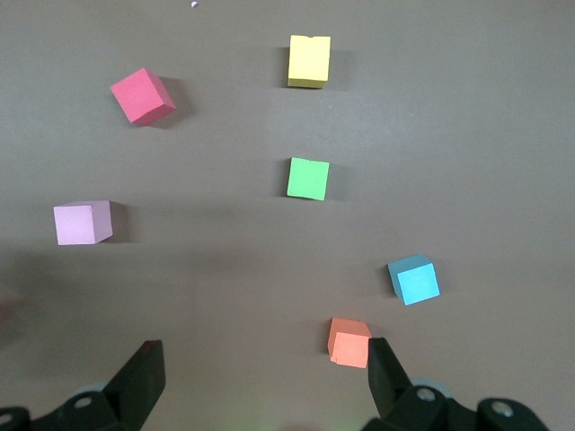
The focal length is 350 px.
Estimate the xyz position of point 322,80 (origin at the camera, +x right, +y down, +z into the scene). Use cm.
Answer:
(5.0, -20.5, 52.0)

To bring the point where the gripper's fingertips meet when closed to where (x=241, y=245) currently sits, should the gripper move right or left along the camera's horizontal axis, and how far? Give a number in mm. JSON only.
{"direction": "left", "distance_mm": 75}

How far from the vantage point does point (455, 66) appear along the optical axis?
0.567m

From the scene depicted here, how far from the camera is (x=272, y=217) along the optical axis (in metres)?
0.610

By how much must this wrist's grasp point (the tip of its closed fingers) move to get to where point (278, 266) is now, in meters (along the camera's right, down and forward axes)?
(-0.008, 0.029, 0.462)

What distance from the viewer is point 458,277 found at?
0.631 meters

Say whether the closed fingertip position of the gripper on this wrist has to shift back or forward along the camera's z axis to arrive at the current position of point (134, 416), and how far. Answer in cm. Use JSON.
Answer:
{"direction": "back", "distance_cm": 4.2}

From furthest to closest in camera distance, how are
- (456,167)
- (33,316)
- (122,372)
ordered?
(33,316)
(456,167)
(122,372)

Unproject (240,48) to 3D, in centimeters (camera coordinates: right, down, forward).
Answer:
(-8.0, -27.5, 56.2)

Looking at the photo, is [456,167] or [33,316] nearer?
[456,167]

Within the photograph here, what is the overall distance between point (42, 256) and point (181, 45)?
17.49 inches

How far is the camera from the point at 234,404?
0.673m

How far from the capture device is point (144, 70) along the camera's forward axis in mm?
510

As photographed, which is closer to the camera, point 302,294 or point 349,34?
point 349,34

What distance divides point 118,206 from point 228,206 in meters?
0.194

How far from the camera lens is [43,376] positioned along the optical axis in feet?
2.161

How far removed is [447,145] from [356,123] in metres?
0.162

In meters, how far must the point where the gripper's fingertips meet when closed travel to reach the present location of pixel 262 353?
0.531

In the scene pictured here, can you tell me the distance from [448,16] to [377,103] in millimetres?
174

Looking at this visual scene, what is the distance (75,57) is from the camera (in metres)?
0.562

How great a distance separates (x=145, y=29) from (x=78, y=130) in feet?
0.665

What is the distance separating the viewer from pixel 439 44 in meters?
0.562

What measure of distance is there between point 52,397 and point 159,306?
0.944 feet

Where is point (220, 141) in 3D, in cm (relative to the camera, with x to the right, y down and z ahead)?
(-11.7, -12.8, 58.7)

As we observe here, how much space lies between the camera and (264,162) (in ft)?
1.950

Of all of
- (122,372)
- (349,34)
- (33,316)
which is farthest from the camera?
(33,316)

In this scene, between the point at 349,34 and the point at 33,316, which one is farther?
the point at 33,316
